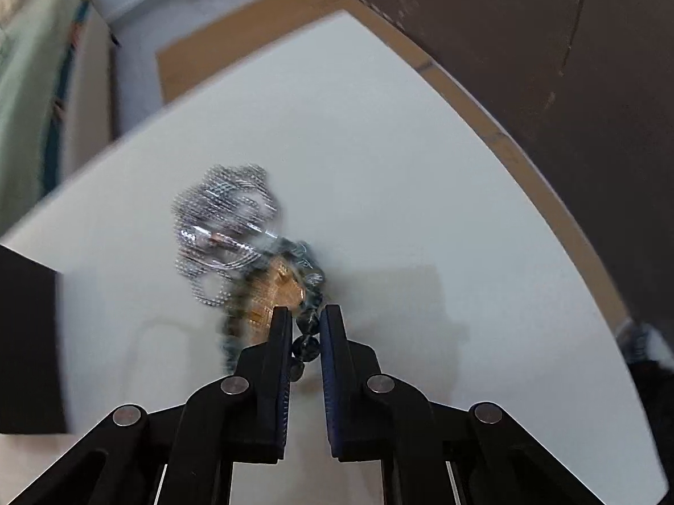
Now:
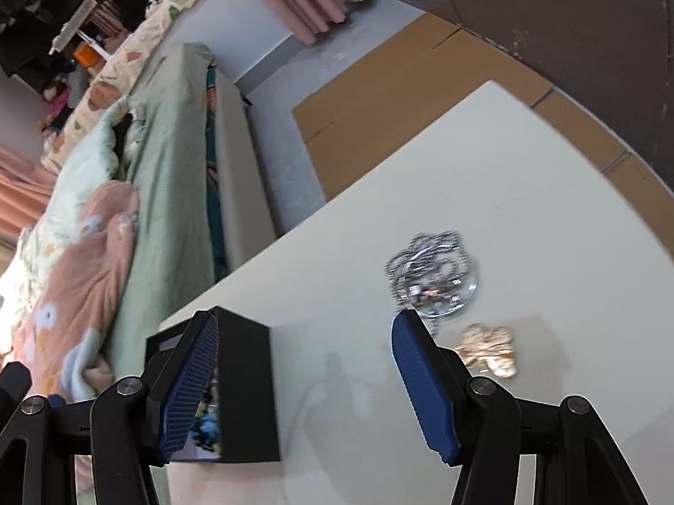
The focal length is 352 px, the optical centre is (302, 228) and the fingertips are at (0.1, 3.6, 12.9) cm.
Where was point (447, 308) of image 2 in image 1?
[237, 259]
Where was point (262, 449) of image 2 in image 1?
[43, 418]
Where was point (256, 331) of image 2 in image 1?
[40, 279]
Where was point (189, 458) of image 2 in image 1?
out of view
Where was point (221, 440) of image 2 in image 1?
out of view
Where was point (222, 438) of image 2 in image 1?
out of view
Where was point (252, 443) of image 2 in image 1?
[31, 409]
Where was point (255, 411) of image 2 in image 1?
[35, 371]
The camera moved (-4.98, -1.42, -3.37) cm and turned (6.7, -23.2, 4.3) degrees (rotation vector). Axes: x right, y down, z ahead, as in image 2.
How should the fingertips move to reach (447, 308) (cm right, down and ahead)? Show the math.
Same point in image 1: (237, 259)
Lens distortion: too large to triangulate
Estimated depth ≈ 20.1 cm
Right of the camera ≈ 9.0 cm
Down from the camera ≈ 5.0 cm
Offset = (right, down, depth) − fingertips = (9.0, 5.0, 20.1) − (0.1, 3.6, 12.9) = (8.9, 1.4, 7.2) cm
Would the fingertips close on that exact spot? no
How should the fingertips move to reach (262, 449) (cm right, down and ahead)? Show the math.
Same point in image 1: (43, 418)
Lens distortion: too large to triangulate
Estimated depth ≈ 21.1 cm
Right of the camera ≈ -2.8 cm
Down from the camera ≈ 15.6 cm
Offset = (right, down, depth) − fingertips = (-2.8, 15.6, 21.1) − (0.1, 3.6, 12.9) = (-2.9, 12.0, 8.2) cm
Would the fingertips close on that exact spot? no
